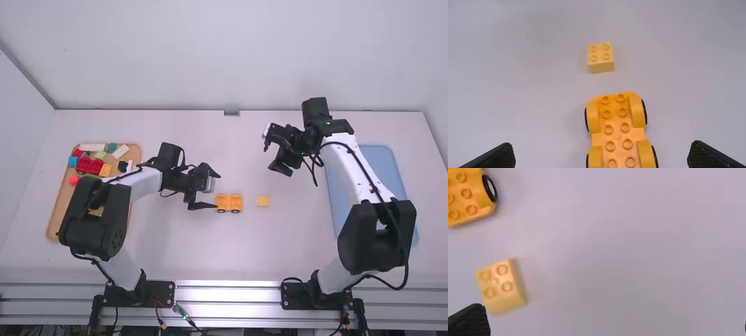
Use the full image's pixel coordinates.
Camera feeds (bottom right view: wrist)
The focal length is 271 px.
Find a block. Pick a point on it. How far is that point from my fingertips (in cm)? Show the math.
Where the fingertips would meet: pixel (616, 317), depth: about 9.5 cm
Block: pixel (501, 287), depth: about 24.2 cm
Forward = object depth - fingertip depth = 24.2 - 9.5 = 14.7 cm
Right of the fingertips: about -10.3 cm
Down from the fingertips: about 2.7 cm
Straight-line distance = sqrt(forward^2 + right^2 + down^2) = sqrt(14.7^2 + (-10.3)^2 + 2.7^2) = 18.2 cm
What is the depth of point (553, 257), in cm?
27.0
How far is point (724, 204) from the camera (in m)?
0.298
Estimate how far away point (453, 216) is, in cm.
24.3
